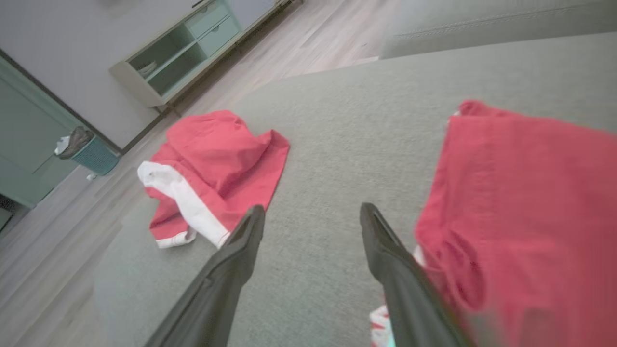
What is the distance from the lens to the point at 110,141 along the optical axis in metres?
1.77

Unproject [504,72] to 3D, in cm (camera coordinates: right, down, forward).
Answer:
(17.2, -10.6, 20.2)

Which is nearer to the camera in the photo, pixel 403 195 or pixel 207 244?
pixel 403 195

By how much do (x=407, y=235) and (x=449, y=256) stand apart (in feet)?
0.17

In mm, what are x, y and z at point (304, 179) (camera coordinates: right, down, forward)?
(-4, -13, 223)

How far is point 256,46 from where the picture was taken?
2.23 m

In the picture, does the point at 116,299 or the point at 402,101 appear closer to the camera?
the point at 402,101

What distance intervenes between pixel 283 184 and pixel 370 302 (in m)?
0.14

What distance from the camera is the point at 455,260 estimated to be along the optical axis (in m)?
0.10

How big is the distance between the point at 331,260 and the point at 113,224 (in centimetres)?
148.6

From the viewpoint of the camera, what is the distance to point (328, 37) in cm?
155.6

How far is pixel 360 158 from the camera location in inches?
8.10

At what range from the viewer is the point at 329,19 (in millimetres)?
1789

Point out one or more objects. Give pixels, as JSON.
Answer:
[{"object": "folded garment", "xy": [520, 207]}]

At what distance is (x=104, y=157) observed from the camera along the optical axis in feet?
5.56

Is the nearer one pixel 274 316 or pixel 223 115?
pixel 274 316

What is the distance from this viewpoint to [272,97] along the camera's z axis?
0.41 meters

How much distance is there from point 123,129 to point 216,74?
924 millimetres
